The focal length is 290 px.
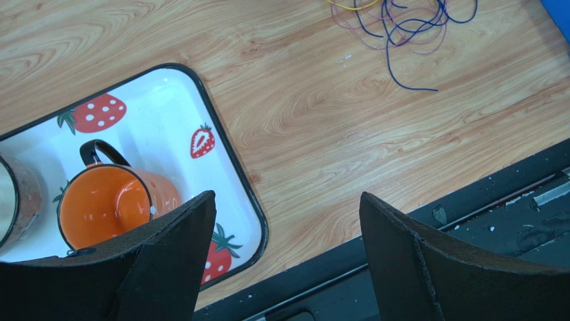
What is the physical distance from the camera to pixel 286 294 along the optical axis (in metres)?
0.353

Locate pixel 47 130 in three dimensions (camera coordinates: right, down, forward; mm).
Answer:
(-295, -40, 350)

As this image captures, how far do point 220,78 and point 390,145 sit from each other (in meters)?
0.232

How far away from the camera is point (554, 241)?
1.144ft

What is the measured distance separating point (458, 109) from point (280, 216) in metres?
0.266

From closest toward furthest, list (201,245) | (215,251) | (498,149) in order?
(201,245)
(215,251)
(498,149)

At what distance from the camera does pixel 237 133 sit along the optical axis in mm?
363

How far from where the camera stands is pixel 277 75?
0.371 metres

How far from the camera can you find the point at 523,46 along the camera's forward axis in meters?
0.380

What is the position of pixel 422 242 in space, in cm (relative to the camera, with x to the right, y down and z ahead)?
(3.9, 2.3, 8.3)

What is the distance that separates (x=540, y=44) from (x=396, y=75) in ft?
0.657

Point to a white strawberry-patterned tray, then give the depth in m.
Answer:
[154,127], 0.358 m

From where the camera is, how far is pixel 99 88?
366mm

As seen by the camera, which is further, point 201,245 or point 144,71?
point 144,71

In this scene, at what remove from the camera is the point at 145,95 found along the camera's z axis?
36.1cm

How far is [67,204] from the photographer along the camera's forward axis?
0.268 meters

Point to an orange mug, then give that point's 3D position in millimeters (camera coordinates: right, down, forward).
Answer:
(107, 207), at (-205, 50, 324)
